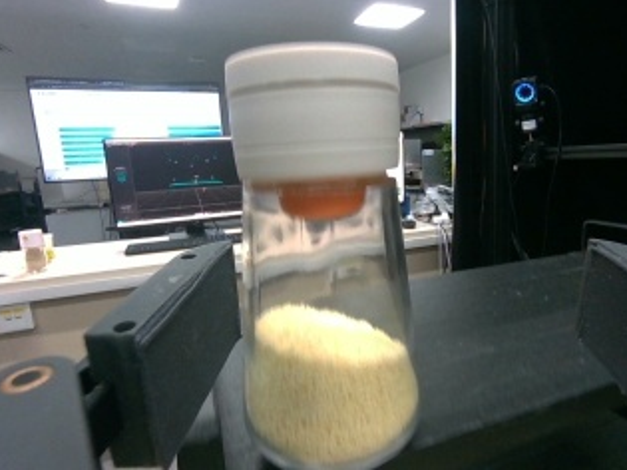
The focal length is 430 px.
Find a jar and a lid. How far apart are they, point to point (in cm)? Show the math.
Jar: at (331, 383), depth ≈ 13.2 cm
Lid: at (313, 90), depth ≈ 11.8 cm
Offset across the image ≈ 8.5 cm
Depth offset = 13.2 − 11.8 = 1.4 cm
Straight-line distance = √(offset across the image² + depth offset²) = √(8.5² + 1.4²) = 8.6 cm
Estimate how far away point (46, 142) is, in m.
3.303
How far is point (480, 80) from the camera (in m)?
1.283
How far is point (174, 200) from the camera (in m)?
1.598
